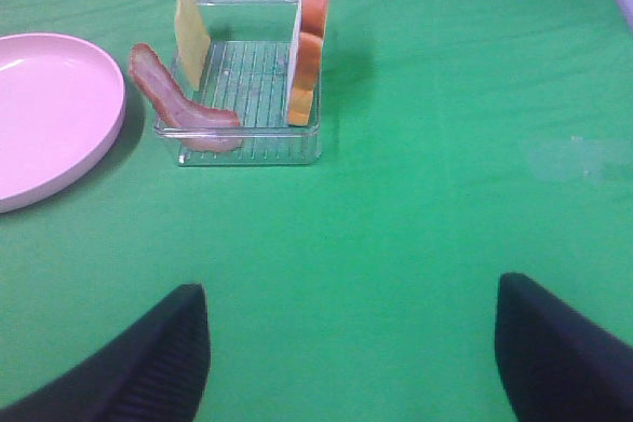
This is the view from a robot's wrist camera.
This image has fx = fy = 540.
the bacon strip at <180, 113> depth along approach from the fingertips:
33.8 centimetres.
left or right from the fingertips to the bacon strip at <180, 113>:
Left.
